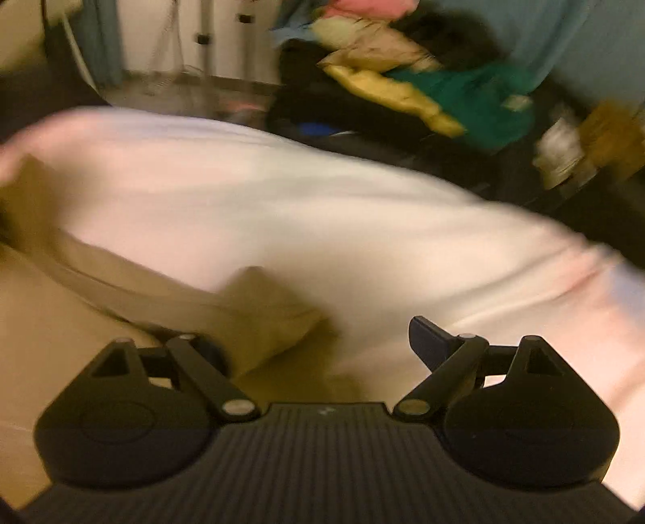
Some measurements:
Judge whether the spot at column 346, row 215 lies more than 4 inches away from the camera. yes
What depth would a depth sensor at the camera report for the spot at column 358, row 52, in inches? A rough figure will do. 24 inches
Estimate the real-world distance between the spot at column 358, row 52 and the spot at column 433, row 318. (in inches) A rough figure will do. 27 inches
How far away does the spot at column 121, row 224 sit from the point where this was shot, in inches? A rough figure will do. 6 inches
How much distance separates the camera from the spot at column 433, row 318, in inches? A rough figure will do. 7 inches
